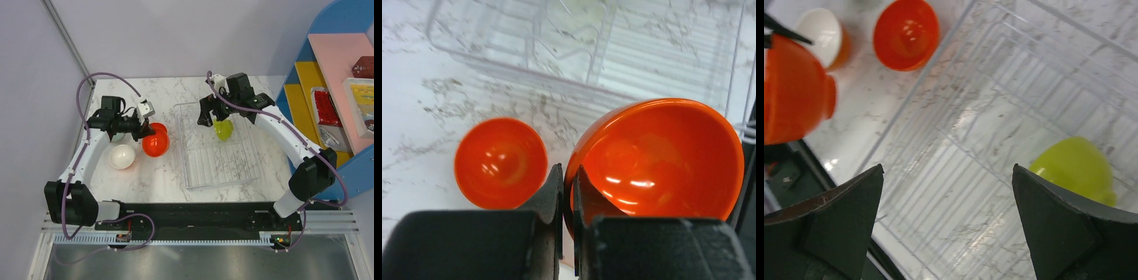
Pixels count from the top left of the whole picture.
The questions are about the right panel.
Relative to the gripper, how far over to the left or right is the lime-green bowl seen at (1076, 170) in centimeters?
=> Right: 12.7 centimeters
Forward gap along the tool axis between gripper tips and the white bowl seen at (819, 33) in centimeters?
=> 36.0 centimeters
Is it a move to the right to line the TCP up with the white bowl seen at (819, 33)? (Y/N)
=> N
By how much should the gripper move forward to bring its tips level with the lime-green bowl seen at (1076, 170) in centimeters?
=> 4.1 centimeters
